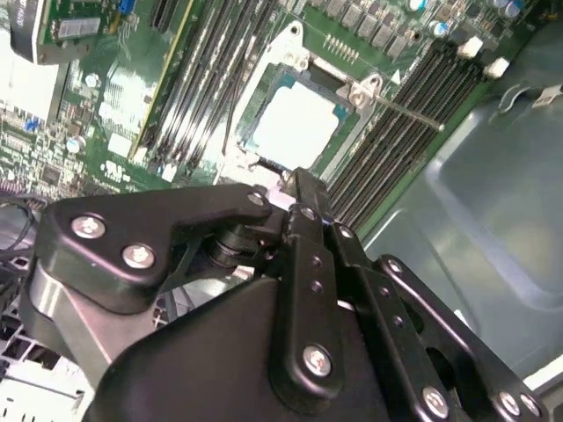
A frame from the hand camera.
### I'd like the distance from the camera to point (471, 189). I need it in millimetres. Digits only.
195

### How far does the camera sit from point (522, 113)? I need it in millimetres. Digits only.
186

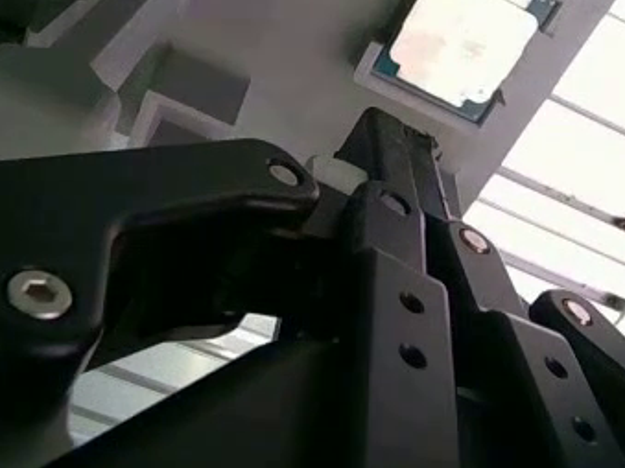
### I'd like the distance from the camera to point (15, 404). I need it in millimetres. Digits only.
71

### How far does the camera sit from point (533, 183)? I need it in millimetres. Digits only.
314

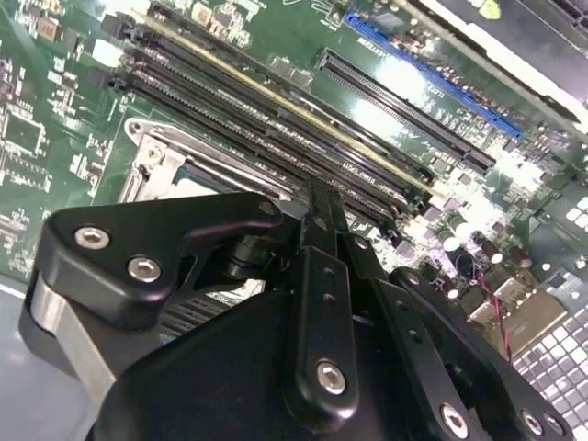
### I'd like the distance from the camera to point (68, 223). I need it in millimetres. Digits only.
71

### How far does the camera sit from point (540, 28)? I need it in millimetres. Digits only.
85

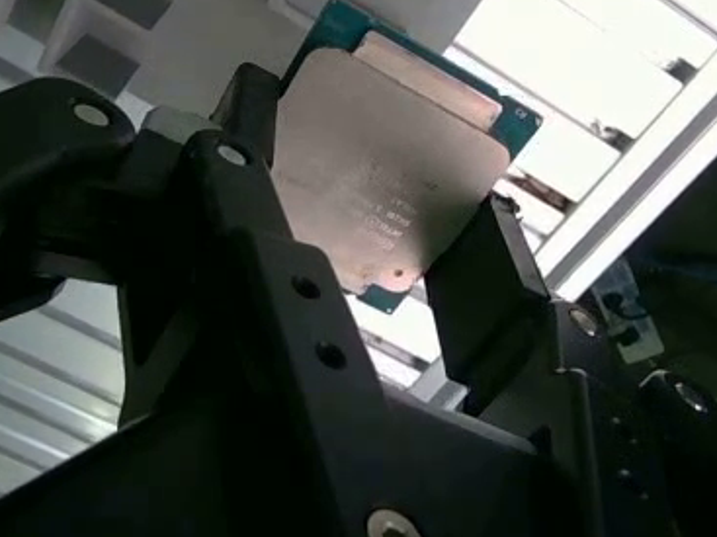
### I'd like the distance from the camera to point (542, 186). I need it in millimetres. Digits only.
371

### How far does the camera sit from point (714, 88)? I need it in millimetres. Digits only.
338

